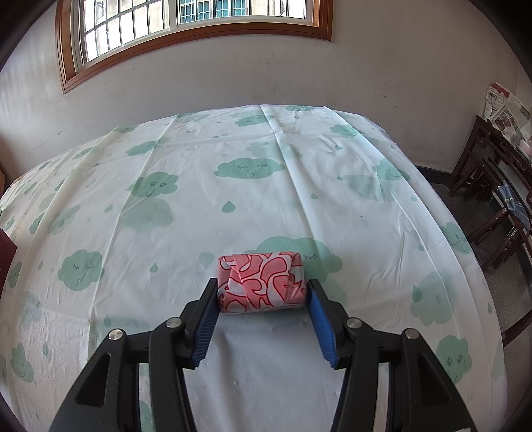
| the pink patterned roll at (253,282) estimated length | 4.6 centimeters |
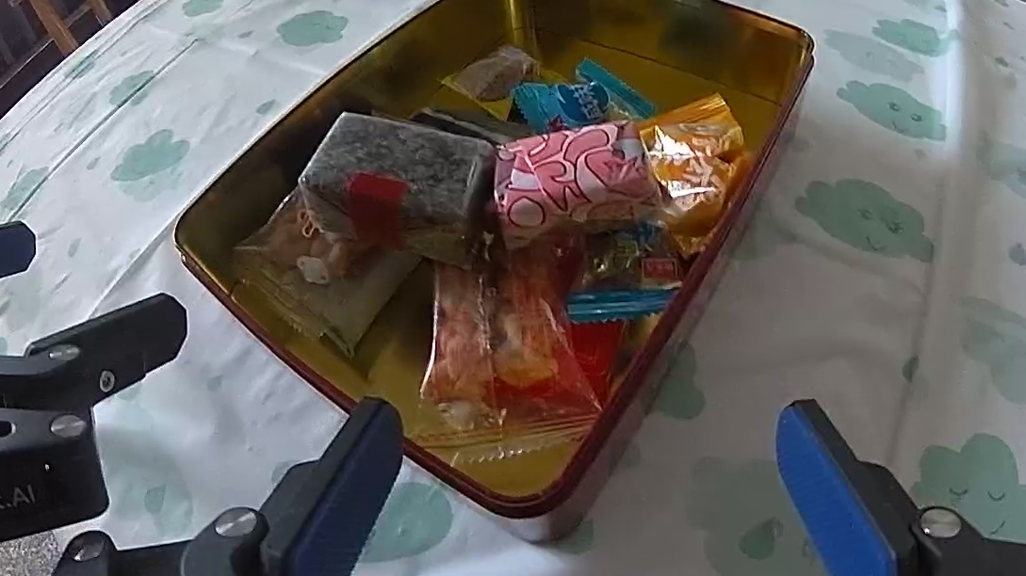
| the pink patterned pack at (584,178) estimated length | 4.8 centimeters |
